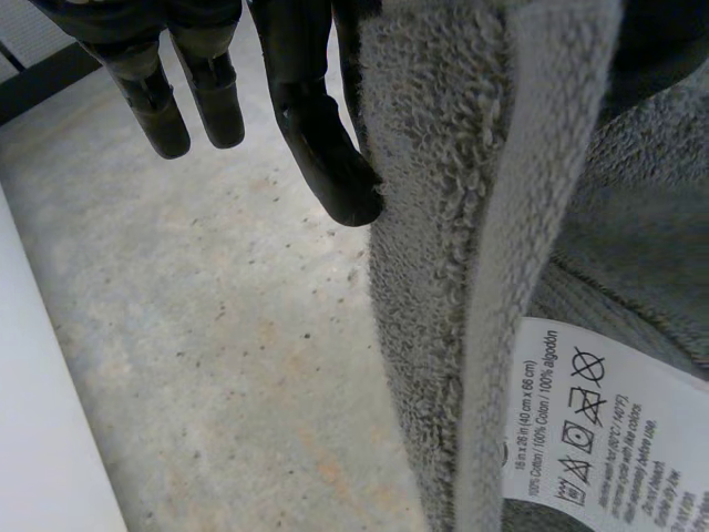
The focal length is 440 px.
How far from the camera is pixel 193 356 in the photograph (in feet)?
2.005

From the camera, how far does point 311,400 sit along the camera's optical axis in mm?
535

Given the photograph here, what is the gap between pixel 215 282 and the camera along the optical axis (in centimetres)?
66.7

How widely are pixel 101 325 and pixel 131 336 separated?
68 millimetres

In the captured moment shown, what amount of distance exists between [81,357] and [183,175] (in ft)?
1.173

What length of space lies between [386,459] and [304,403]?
0.395 ft

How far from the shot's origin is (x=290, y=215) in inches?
27.39

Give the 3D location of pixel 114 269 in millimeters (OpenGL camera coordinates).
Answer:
(-409, 0, -734)

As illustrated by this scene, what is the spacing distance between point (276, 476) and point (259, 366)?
5.46 inches

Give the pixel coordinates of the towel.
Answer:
(443, 221)

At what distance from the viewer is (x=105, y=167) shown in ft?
2.900

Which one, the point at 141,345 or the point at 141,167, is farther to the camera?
the point at 141,167

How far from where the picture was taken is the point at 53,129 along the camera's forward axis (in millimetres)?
1005

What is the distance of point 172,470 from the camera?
53.5 cm

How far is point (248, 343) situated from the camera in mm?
598

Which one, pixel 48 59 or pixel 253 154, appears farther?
pixel 48 59

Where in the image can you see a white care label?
(604, 432)

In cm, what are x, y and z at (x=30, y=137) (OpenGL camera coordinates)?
(-76.5, 31.0, -101.4)
